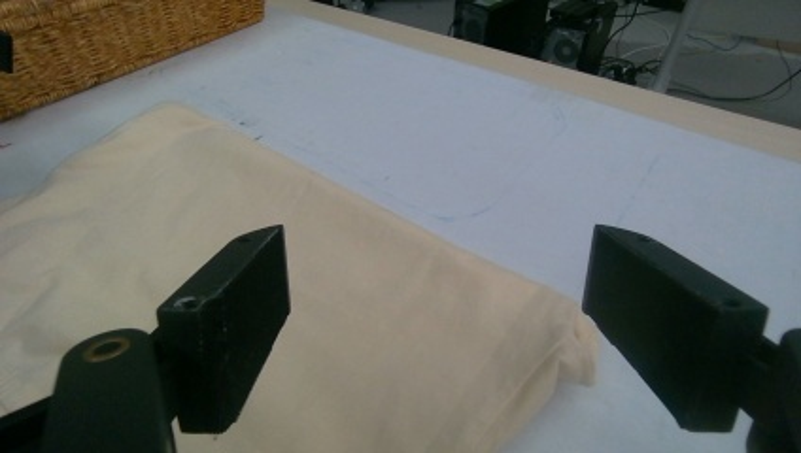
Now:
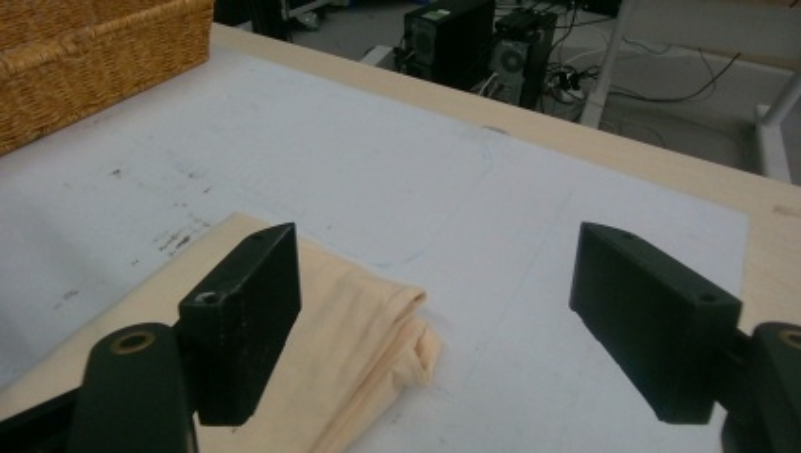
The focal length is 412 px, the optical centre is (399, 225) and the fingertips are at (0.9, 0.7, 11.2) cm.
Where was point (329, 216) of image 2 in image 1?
[387, 166]
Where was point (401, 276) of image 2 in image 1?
[465, 233]
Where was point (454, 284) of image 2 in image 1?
[526, 242]
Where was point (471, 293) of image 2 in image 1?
[546, 252]
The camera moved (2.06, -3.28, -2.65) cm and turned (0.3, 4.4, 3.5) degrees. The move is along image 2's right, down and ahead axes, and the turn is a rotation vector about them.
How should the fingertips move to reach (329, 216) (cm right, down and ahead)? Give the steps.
Same point in image 1: (387, 166)
Lens distortion: small
Corrected for the turn = (387, 166) rotated by (-0.3, -4.4, -3.5) degrees = (352, 170)
Parallax in y = 170 − 216 = -46 px
Pixels from centre = 170 − 225 = -55 px
Depth = (focal length × move down − pixels from centre × move ahead) ÷ parallax = (412 × (-3.28) − (-55) × (-2.65)) ÷ (-46) = (-1351.36 − 145.75) ÷ (-46) = -1497.11 ÷ (-46) = 32.5 cm
Right of the camera = (x − centre x) × depth ÷ focal length = (329 − 399) × 32.5 ÷ 412 = -5.5 cm
Down from the camera = (y − centre y) × depth ÷ focal length = (216 − 225) × 32.5 ÷ 412 = -0.7 cm
Offset = (right, down, depth) − fingertips = (-5.5, -0.7, 32.5) − (0.9, 0.7, 11.2) = (-6.4, -1.4, 21.3) cm
Is that point where the fingertips would close? no
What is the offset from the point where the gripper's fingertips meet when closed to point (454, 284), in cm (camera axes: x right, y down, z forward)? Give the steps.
Same point in image 1: (526, 242)
Lens distortion: small
Corrected for the turn = (526, 242) rotated by (-0.3, -4.4, -3.5) degrees = (493, 237)
Parallax in y = 237 − 284 = -47 px
Pixels from centre = 237 − 225 = 12 px
Depth = (focal length × move down − pixels from centre × move ahead) ÷ parallax = (412 × (-3.28) − 12 × (-2.65)) ÷ (-47) = (-1351.36 − (-31.8)) ÷ (-47) = -1319.56 ÷ (-47) = 28.1 cm
Right of the camera = (x − centre x) × depth ÷ focal length = (454 − 399) × 28.1 ÷ 412 = 3.8 cm
Down from the camera = (y − centre y) × depth ÷ focal length = (284 − 225) × 28.1 ÷ 412 = 4.0 cm
Offset = (right, down, depth) − fingertips = (3.8, 4.0, 28.1) − (0.9, 0.7, 11.2) = (2.9, 3.3, 16.9) cm
Is that point where the fingertips would close? no
